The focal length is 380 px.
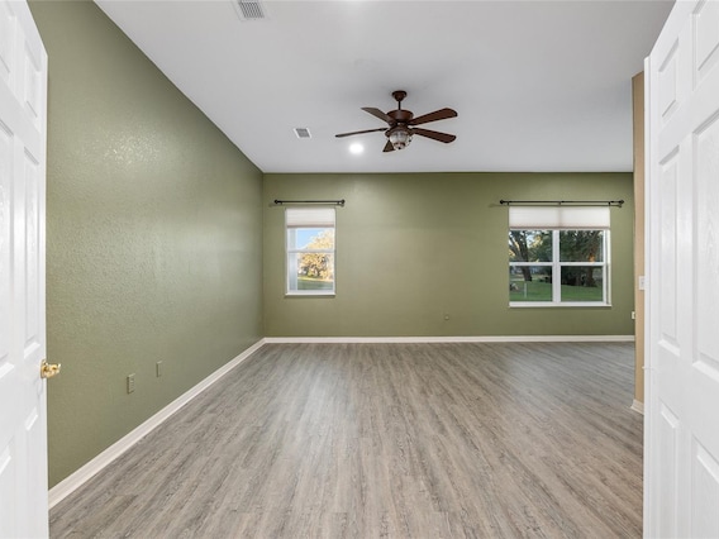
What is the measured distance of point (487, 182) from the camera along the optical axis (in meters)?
6.42

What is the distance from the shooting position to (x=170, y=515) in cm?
185

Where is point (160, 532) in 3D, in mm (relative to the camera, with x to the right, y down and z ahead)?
(-906, 1193, 1733)

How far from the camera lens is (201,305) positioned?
3871mm

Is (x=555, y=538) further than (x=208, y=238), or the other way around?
(x=208, y=238)

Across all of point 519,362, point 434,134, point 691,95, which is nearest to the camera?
point 691,95

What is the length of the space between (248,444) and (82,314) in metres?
1.32

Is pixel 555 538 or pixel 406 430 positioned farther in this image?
pixel 406 430

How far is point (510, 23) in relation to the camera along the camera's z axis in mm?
2494

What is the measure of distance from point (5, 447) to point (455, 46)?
10.3 feet

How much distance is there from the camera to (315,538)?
1.70 meters

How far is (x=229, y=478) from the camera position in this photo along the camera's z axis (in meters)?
2.17

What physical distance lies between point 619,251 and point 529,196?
176 centimetres

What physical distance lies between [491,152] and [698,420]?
4.88 metres

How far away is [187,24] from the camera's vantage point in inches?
98.1

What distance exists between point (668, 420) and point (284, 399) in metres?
2.99

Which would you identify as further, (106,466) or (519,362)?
(519,362)

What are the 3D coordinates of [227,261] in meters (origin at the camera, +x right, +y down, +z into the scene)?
(-1.61, -0.10, 4.65)

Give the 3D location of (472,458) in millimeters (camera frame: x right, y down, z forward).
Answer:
(714, 1193, 2413)

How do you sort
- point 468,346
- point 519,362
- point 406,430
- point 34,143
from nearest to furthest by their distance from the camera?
1. point 34,143
2. point 406,430
3. point 519,362
4. point 468,346

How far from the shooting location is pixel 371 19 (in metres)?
2.44

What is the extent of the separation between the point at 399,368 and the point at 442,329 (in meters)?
1.91

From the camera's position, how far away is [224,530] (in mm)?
1744
